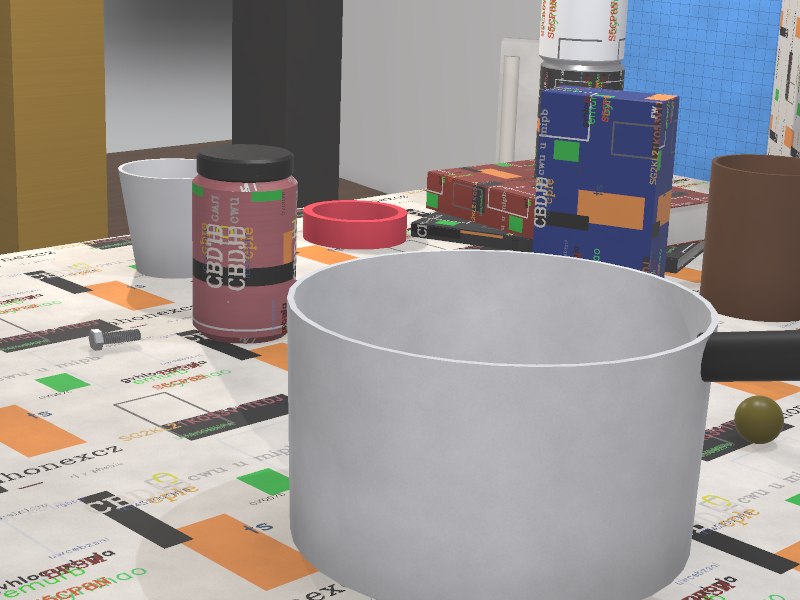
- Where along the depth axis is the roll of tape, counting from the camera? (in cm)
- 126.4cm
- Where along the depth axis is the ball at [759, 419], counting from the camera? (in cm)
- 83.4cm
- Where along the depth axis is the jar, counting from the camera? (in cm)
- 97.4cm
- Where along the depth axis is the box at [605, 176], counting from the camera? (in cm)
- 103.9cm
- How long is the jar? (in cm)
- 13.4cm
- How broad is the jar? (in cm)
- 6.9cm
